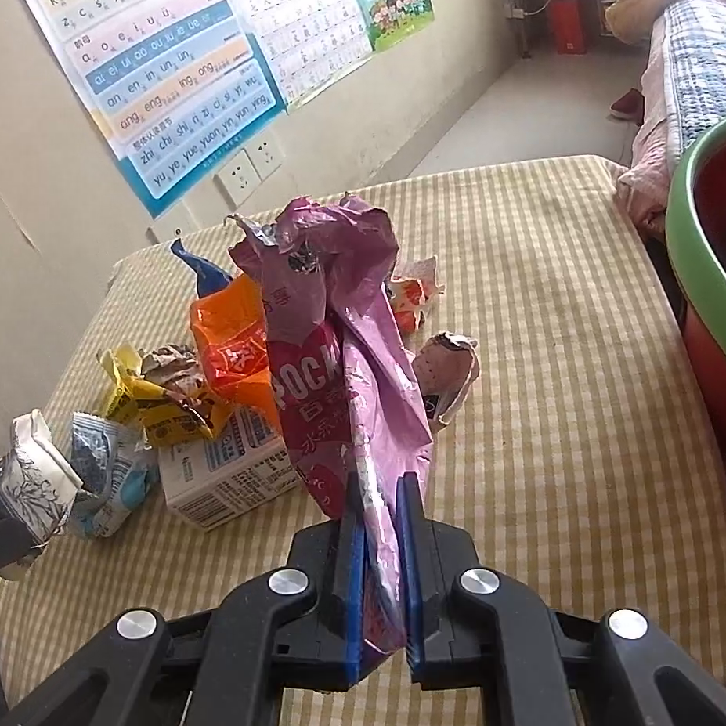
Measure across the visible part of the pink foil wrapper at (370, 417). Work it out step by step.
True span ≈ 4.0 cm
Endpoints: (286, 442), (422, 403)
Apparent span = sqrt((422 - 286)^2 + (442 - 403)^2) = 141 px
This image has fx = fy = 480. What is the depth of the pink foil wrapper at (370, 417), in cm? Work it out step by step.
Depth = focal length * true span / apparent span = 480 * 4.0 / 141 = 13.6 cm
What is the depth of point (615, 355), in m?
0.256
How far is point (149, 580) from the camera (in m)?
0.252
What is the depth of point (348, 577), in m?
0.080
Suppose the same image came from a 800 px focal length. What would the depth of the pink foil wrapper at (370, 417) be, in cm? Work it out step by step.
Depth = focal length * true span / apparent span = 800 * 4.0 / 141 = 22.7 cm
